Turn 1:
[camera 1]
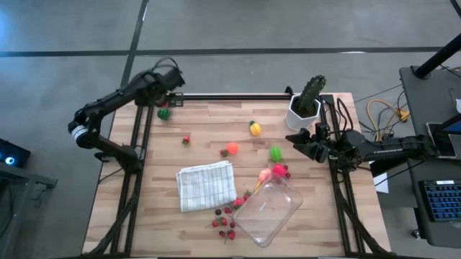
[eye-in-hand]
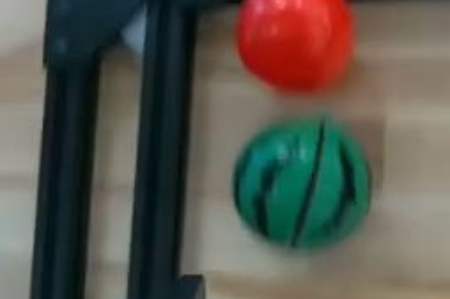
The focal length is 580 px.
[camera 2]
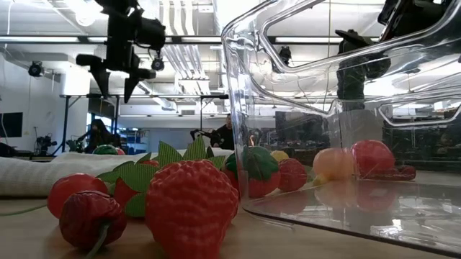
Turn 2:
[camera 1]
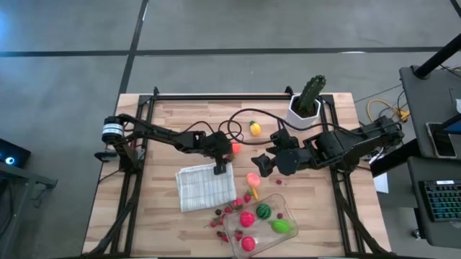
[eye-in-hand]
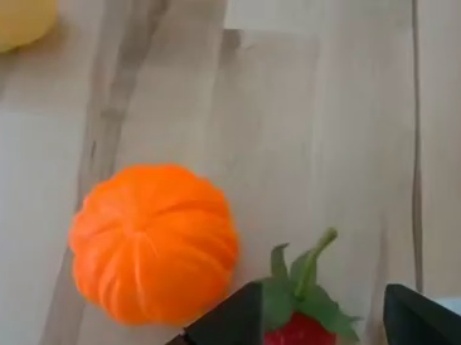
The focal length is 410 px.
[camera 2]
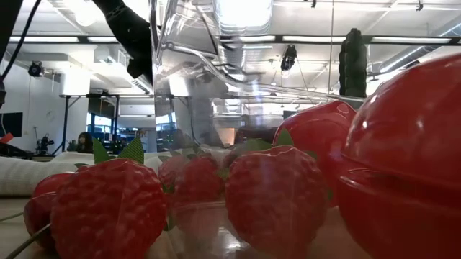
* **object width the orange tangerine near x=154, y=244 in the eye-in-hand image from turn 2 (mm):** 50
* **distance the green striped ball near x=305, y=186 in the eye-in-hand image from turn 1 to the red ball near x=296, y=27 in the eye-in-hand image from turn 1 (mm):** 73
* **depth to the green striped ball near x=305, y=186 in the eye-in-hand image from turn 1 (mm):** 235
